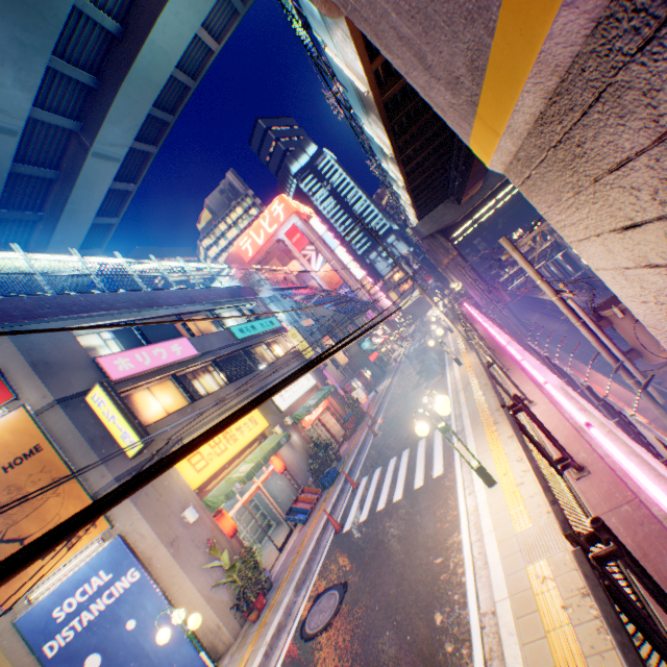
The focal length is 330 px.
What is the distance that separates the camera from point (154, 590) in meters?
9.15

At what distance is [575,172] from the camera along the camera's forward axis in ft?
8.11

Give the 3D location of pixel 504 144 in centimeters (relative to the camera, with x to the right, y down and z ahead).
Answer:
(153, -169, 298)

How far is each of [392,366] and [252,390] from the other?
21.7m

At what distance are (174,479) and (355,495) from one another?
658cm

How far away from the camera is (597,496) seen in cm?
394

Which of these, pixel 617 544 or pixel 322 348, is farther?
pixel 322 348

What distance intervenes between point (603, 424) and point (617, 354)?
2793 millimetres

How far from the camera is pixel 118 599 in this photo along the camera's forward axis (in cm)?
888

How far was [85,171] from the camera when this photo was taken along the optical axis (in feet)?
67.2

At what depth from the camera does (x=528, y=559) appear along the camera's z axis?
512cm

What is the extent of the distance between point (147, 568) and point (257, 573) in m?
3.84

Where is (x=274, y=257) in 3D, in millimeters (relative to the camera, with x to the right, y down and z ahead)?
(-10610, -13615, 60094)

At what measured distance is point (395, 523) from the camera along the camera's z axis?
9.15 meters

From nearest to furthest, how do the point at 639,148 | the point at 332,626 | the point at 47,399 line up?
the point at 639,148, the point at 332,626, the point at 47,399

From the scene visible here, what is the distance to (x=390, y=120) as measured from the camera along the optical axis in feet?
38.4

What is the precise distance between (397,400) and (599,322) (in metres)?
14.6

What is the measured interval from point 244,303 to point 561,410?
19.5 meters

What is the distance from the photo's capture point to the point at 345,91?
39.7 feet

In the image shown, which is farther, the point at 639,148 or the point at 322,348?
the point at 322,348

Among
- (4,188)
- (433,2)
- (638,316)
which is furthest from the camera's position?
(4,188)

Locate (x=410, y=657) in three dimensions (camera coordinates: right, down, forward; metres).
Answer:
(1.24, 5.25, 5.41)

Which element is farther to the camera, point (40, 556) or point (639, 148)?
point (639, 148)
